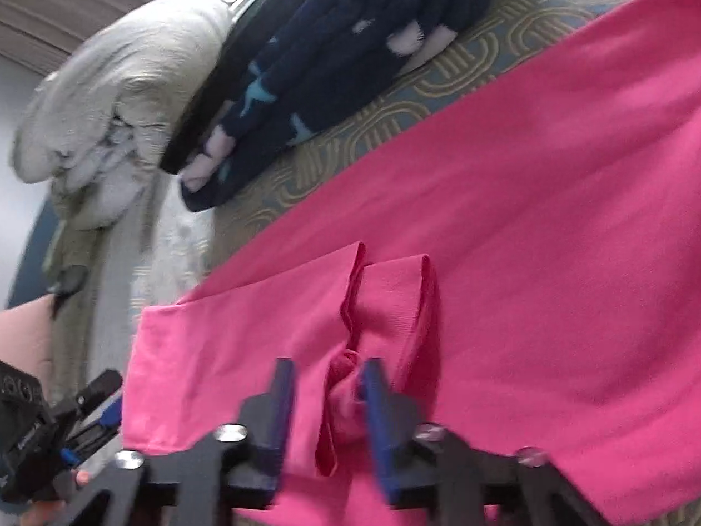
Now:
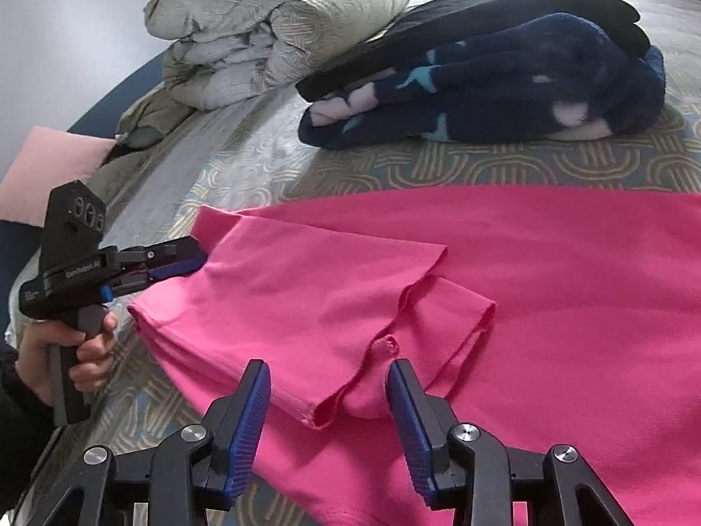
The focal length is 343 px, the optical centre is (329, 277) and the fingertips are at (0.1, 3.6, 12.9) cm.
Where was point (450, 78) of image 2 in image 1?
[282, 78]
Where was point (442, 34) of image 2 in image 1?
[254, 42]
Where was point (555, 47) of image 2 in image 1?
out of view
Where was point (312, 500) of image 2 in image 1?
out of view
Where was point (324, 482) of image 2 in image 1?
[363, 521]
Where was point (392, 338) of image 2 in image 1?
[348, 352]
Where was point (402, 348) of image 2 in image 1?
[364, 353]
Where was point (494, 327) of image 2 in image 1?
[439, 288]
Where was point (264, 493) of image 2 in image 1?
out of view
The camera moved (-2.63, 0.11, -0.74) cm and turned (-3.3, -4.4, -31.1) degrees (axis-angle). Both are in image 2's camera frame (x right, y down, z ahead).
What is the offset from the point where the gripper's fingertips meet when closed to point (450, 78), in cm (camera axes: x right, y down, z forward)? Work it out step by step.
In image 1: (282, 78)
Lens distortion: too large to triangulate
Estimated depth ~ 19.9 cm
Right of the camera ~ 8.5 cm
Down from the camera ~ -13.9 cm
From the fingertips = (right, down, depth) - fingertips = (8.5, -13.9, 19.9) - (0.1, 3.6, 12.9) = (8.4, -17.5, 7.0) cm
Between the fingers? no
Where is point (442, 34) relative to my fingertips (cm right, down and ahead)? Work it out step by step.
In image 1: (254, 42)
Lens distortion: too large to triangulate
Estimated depth ~ 19.6 cm
Right of the camera ~ 8.4 cm
Down from the camera ~ -18.0 cm
From the fingertips = (right, down, depth) - fingertips = (8.4, -18.0, 19.6) - (0.1, 3.6, 12.9) = (8.3, -21.6, 6.7) cm
Between the fingers? no
